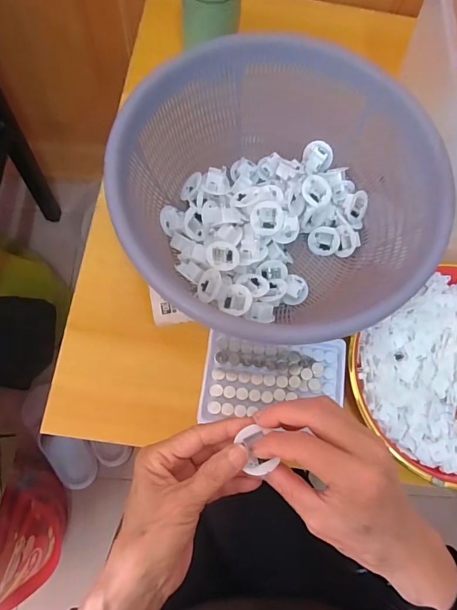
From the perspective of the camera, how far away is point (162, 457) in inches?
10.72

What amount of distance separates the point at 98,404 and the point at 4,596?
0.42 metres

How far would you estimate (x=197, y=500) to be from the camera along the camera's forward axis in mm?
249

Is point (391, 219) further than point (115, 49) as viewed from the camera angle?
No

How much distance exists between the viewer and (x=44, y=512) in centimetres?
66.7

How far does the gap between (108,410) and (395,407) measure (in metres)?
0.28

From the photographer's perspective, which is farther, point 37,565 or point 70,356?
point 37,565

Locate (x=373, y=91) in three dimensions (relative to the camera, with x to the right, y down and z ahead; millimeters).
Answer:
(134, -195, 399)

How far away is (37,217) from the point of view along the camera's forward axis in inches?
39.12

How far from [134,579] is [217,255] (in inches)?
10.79

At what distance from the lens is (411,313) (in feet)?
1.40

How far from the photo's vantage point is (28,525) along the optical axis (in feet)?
1.99

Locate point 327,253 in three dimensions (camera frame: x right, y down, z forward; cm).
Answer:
(10.7, -5.4, 45.2)

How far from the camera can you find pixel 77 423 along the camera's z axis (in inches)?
15.27

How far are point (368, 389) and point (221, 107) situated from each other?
0.32m

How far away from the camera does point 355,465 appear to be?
0.23 meters

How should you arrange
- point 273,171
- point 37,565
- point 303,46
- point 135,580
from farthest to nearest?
point 37,565 → point 273,171 → point 303,46 → point 135,580

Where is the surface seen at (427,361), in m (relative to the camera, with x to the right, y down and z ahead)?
(0.198, 0.057, 0.408)

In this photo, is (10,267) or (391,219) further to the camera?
(10,267)

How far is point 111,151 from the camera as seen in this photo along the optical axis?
347mm

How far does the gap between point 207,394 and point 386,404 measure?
0.565 feet

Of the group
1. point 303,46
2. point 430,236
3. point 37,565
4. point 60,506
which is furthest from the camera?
point 60,506

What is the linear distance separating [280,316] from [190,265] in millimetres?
105
